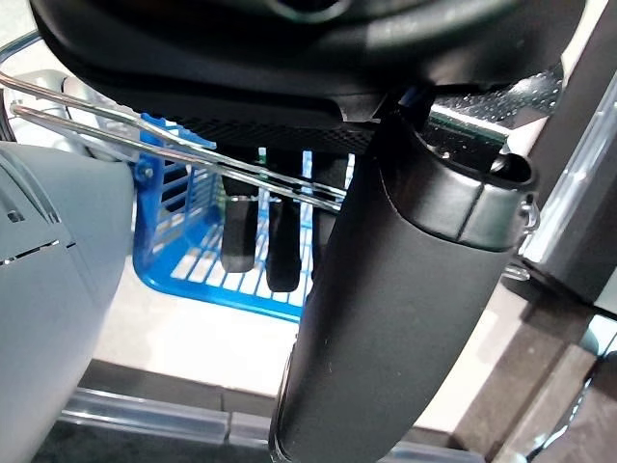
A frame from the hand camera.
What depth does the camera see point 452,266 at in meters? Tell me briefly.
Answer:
Seen from the camera, point 452,266 lies at a depth of 0.063 m.
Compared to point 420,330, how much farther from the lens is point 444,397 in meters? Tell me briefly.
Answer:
The extra depth of point 444,397 over point 420,330 is 0.941 m.
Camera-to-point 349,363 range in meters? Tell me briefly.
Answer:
Seen from the camera, point 349,363 lies at a depth of 0.072 m.
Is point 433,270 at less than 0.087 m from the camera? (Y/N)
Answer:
Y
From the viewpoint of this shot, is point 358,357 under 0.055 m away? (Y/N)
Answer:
N
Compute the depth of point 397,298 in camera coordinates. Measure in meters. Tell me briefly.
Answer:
The camera sees point 397,298 at a depth of 0.065 m.
